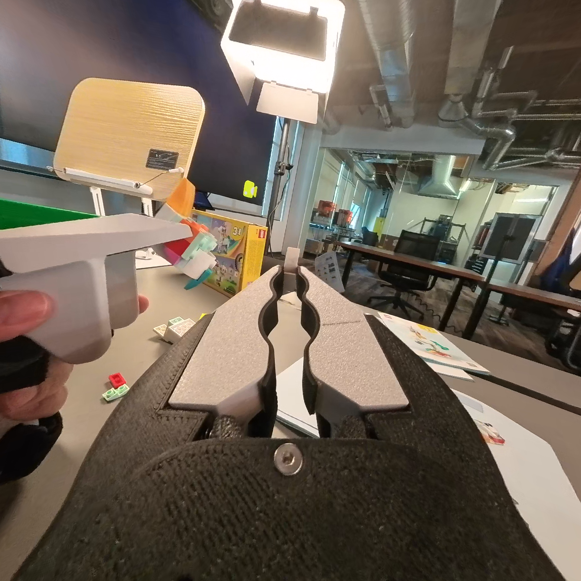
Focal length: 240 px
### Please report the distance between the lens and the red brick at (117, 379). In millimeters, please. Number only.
206

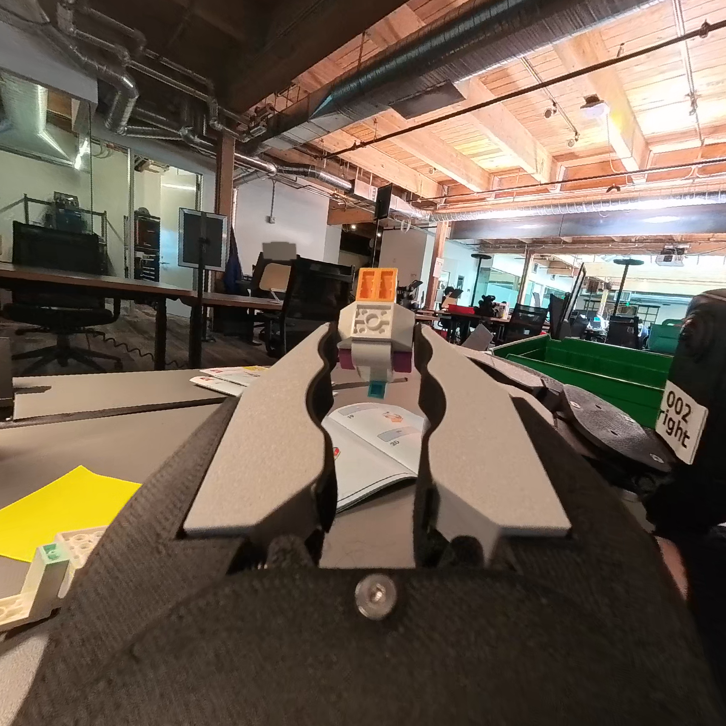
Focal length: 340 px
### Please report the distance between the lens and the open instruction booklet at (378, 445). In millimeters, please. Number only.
365

